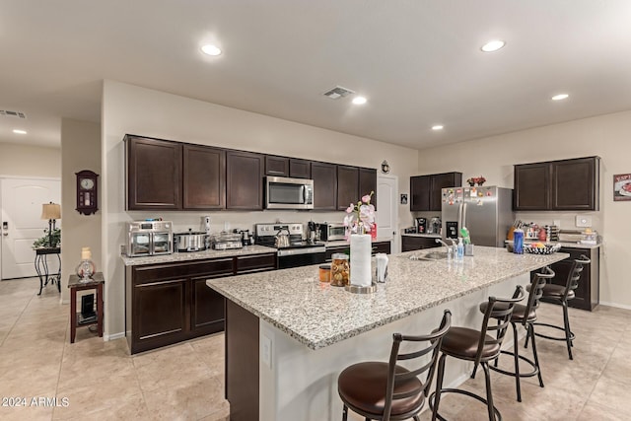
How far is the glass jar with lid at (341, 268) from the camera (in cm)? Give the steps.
Endpoints: (340, 253), (340, 286)
True size ≈ 20.8 cm
Apparent size = 286 - 253 = 33 px
Focal length ≈ 310 px
Depth = focal length * true size / apparent size = 310 * 20.8 / 33 = 195.4 cm
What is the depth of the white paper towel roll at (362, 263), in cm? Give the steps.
Endpoints: (360, 234), (360, 286)
True size ≈ 29.9 cm
Apparent size = 286 - 234 = 52 px
Depth = focal length * true size / apparent size = 310 * 29.9 / 52 = 178.2 cm
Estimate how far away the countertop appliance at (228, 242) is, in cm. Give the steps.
Endpoints: (212, 242), (242, 240)
True size ≈ 37.0 cm
Apparent size = sqrt((242 - 212)^2 + (242 - 240)^2) = 30 px
Depth = focal length * true size / apparent size = 310 * 37.0 / 30 = 382.3 cm
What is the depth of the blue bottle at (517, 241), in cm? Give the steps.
Endpoints: (518, 228), (518, 254)
True size ≈ 27.8 cm
Apparent size = 254 - 228 = 26 px
Depth = focal length * true size / apparent size = 310 * 27.8 / 26 = 331.5 cm
